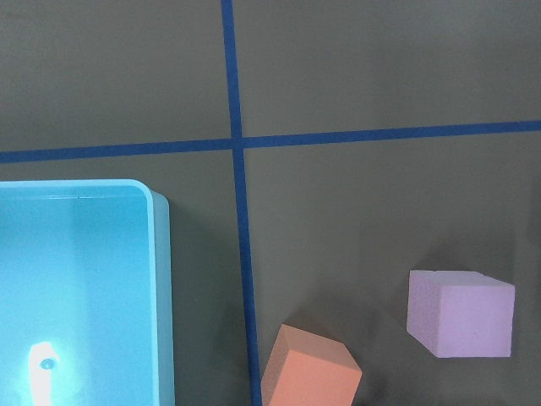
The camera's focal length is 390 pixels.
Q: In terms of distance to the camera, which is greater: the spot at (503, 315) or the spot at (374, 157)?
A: spot at (374, 157)
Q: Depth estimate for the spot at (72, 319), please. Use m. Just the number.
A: 0.356
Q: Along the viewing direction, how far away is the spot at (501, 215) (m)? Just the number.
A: 0.379
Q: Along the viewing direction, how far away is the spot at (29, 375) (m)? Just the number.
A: 0.355
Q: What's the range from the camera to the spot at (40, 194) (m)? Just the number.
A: 0.349
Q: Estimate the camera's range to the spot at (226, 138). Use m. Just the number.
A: 0.360
